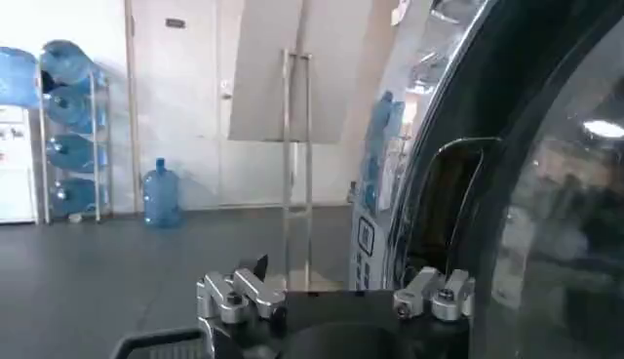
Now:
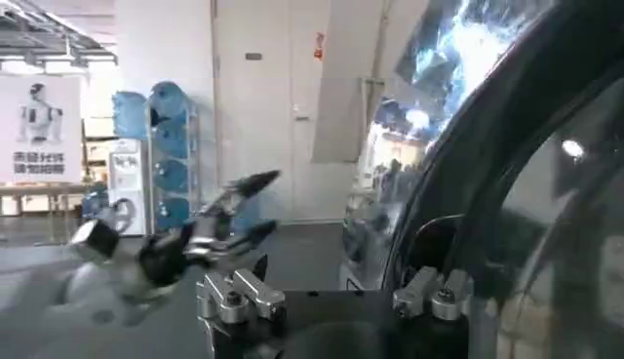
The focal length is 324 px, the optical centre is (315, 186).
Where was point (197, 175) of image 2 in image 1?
[107, 154]
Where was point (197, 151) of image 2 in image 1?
[107, 127]
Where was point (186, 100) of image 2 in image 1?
[91, 66]
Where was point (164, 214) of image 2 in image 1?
[61, 197]
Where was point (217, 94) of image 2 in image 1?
[131, 60]
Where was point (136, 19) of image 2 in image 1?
out of view
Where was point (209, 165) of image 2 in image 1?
[121, 143]
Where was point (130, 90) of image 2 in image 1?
[11, 46]
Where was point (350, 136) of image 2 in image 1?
[271, 112]
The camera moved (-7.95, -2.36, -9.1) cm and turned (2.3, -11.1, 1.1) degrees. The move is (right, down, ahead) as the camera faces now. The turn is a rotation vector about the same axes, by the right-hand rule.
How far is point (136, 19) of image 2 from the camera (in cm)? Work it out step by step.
In image 1: out of view, so can't triangulate
Depth ~ 289.5 cm
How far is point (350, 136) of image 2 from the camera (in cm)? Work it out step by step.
In image 1: (271, 112)
Lens distortion: small
With the camera's turn undone = (271, 112) rotated by (-2.3, 11.1, -1.1) degrees = (333, 126)
Disparity in x = 333 - 350 = -17 px
Pixels from centre = 333 - 315 = 18 px
Depth = (focal length * move right - pixels from centre * move ahead) / disparity = (324 * (-7.95) - 18 * (-9.1)) / (-17) = (-2575.8 - (-163.8)) / (-17) = -2412 / (-17) = 141.9 cm
